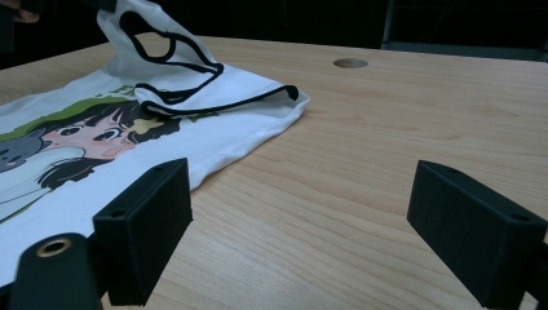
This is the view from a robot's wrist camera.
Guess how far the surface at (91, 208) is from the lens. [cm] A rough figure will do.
18 cm

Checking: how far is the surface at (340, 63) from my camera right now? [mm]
414 mm

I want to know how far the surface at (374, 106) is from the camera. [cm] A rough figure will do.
29 cm

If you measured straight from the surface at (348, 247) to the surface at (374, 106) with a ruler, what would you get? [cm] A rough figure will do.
18 cm

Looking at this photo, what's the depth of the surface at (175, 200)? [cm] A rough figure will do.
8 cm

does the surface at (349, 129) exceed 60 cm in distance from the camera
No

